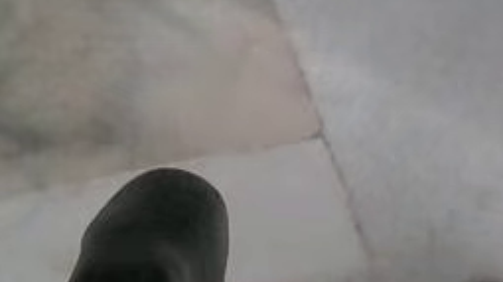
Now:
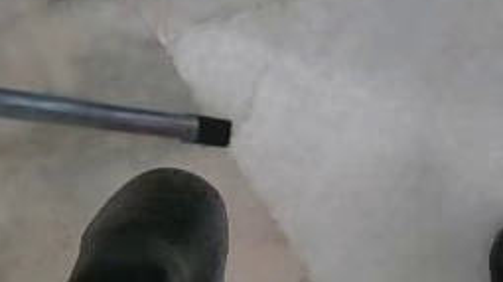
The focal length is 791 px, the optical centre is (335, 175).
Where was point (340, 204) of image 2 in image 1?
[369, 68]
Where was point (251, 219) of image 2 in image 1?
[278, 65]
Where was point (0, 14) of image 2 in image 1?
out of view
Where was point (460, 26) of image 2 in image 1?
out of view
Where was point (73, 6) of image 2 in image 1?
out of view
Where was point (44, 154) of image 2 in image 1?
out of view
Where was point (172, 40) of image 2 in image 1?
out of view
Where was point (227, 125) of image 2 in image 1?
out of view
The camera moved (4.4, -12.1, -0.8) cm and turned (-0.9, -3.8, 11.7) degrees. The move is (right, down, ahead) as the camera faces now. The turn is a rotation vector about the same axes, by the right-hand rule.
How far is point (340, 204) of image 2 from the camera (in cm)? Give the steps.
Same point in image 1: (369, 68)
Lens distortion: small
Corrected for the turn = (369, 68) rotated by (0.9, 3.8, -11.7) degrees = (398, 45)
Disparity in y = 45 - 204 = -159 px
Pixels from centre = 45 - 175 = -130 px
Depth = (focal length * move down - pixels from centre * move ahead) / disparity = (791 * (-12.1) - (-130) * (-0.8)) / (-159) = (-9571.1 - 104) / (-159) = -9675.1 / (-159) = 60.8 cm
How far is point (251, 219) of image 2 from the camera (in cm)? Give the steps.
Same point in image 1: (278, 65)
Lens distortion: small
Corrected for the turn = (278, 65) rotated by (0.9, 3.8, -11.7) degrees = (308, 61)
Disparity in y = 61 - 219 = -158 px
Pixels from centre = 61 - 175 = -114 px
Depth = (focal length * move down - pixels from centre * move ahead) / disparity = (791 * (-12.1) - (-114) * (-0.8)) / (-158) = (-9571.1 - 91.2) / (-158) = -9662.3 / (-158) = 61.2 cm
